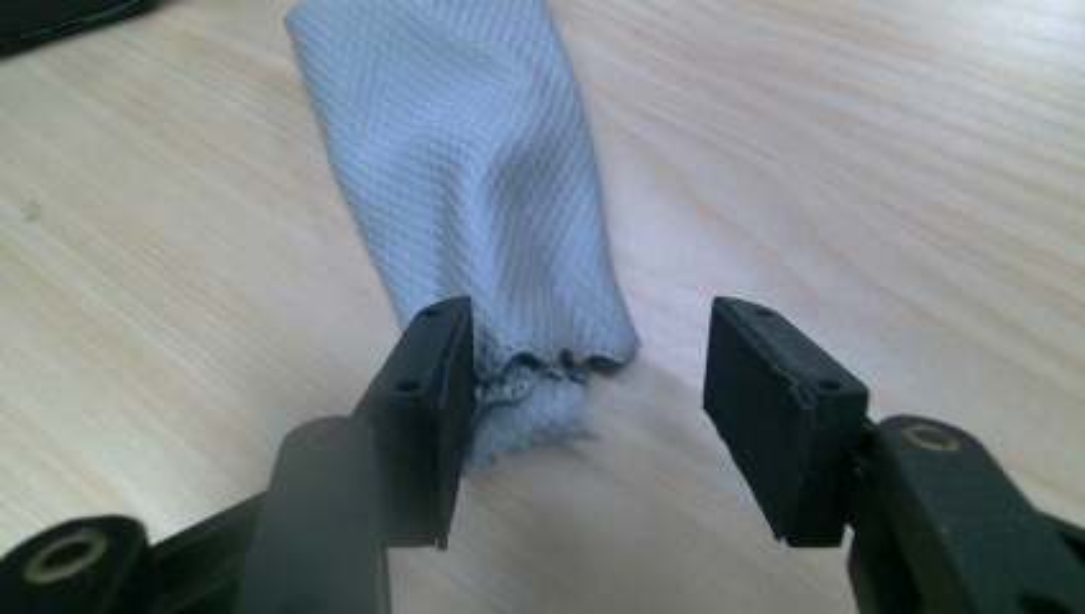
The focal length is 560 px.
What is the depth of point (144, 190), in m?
0.163
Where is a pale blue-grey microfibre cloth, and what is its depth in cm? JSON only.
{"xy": [438, 75], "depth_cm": 15.3}
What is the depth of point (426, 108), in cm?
14.8
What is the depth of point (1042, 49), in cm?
14.9
